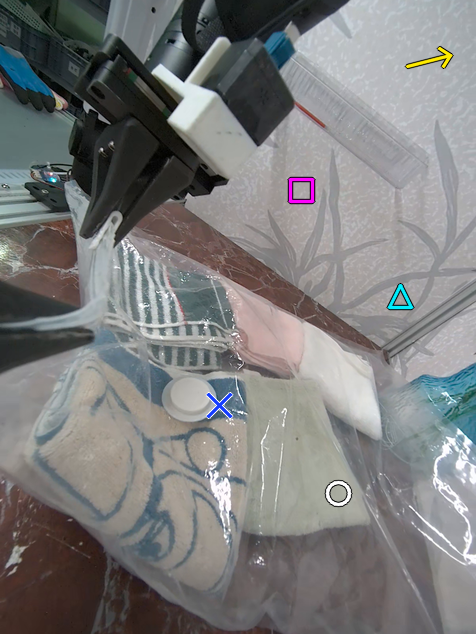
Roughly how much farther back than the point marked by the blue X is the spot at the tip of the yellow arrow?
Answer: 256 mm
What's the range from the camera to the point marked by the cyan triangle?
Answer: 741 mm
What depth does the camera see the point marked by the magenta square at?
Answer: 712 mm
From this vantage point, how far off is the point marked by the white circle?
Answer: 299 mm
